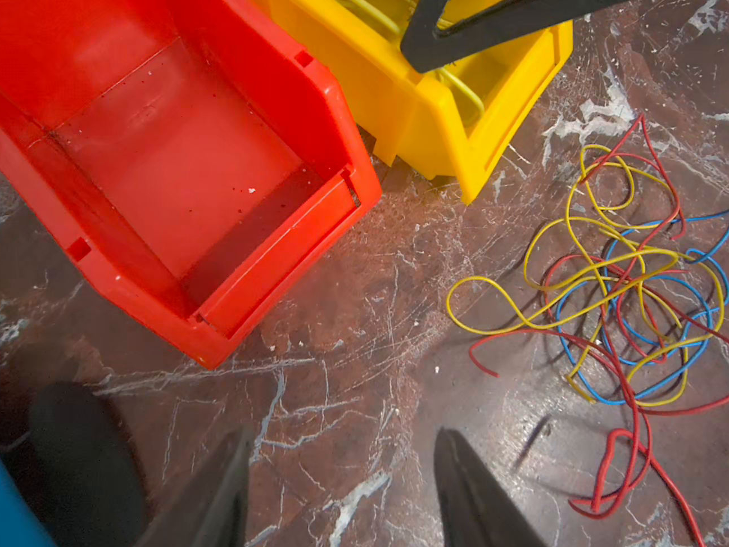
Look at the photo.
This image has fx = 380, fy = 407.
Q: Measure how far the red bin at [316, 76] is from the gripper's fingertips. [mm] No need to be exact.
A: 133 millimeters
